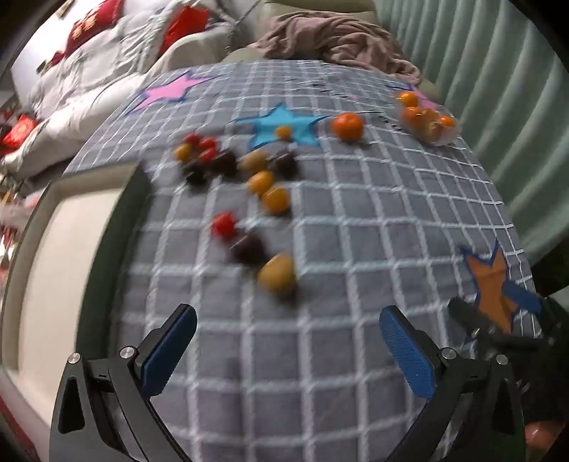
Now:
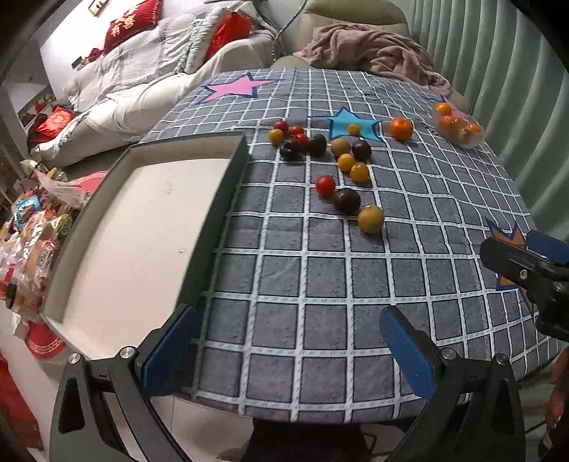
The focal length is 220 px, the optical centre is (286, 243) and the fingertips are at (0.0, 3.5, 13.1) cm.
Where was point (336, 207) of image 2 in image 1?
[236, 257]
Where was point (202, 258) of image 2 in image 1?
[94, 325]
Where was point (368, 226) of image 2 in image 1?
[273, 287]
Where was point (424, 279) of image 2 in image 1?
[357, 352]
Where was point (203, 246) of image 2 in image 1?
[93, 312]
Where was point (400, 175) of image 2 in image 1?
[339, 193]
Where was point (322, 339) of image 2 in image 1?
[217, 426]
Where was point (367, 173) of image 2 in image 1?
[285, 201]
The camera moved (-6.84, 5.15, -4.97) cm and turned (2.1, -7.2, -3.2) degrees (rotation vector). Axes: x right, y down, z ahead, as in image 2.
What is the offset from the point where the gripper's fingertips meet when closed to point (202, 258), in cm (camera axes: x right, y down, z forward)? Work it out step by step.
Same point in image 1: (94, 325)
Lens distortion: too large to triangulate
Estimated depth ≈ 17.6 cm
Right of the camera ≈ -7.1 cm
Down from the camera ≈ 1.3 cm
From the fingertips = (right, down, depth) - fingertips = (-7.1, 1.3, 17.6) - (0.0, 3.5, 13.1) = (-7.1, -2.2, 4.5) cm
Between the fingers? no
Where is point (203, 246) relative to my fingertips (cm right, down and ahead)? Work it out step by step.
Same point in image 1: (93, 312)
Lens distortion: too large to triangulate
Estimated depth ≈ 17.6 cm
Right of the camera ≈ -7.0 cm
Down from the camera ≈ 0.3 cm
From the fingertips = (right, down, depth) - fingertips = (-7.0, 0.3, 17.6) - (0.0, 3.5, 13.1) = (-7.0, -3.2, 4.5) cm
Between the fingers? no
